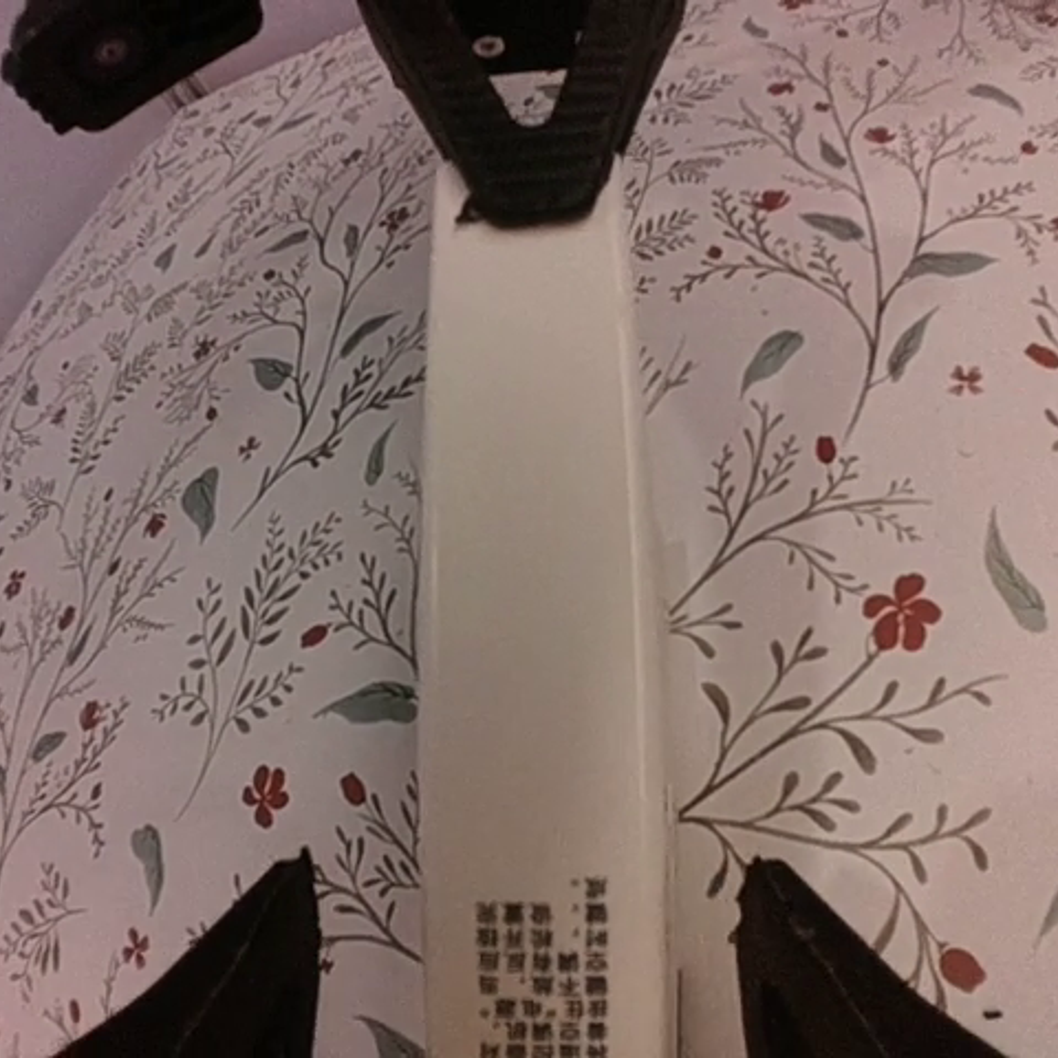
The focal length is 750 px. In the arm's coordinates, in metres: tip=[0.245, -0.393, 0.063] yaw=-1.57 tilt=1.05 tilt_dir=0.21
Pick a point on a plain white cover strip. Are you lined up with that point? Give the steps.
Plain white cover strip: at (545, 814)
Where the gripper would land, going straight down: (529, 899)
Offset right in the picture ~ 0.009 m
Offset up in the picture ~ 0.008 m
Picture right, in the arm's axes = (cos(yaw), sin(yaw)) = (cos(-1.57), sin(-1.57)) = (0.001, -1.000)
Picture up, in the arm's axes = (-sin(yaw), cos(yaw)) = (1.000, 0.001)
Move = offset right * picture right + offset up * picture up = 0.009 * (0.001, -1.000) + 0.008 * (1.000, 0.001) = (0.008, -0.009) m
Target = tip + move = (0.245, -0.393) + (0.008, -0.009) = (0.253, -0.402) m
Length of the move = sqrt(0.008**2 + (-0.009)**2) = 0.012 m
Lined up (within 0.02 m)? 0.012 < 0.02, so yes
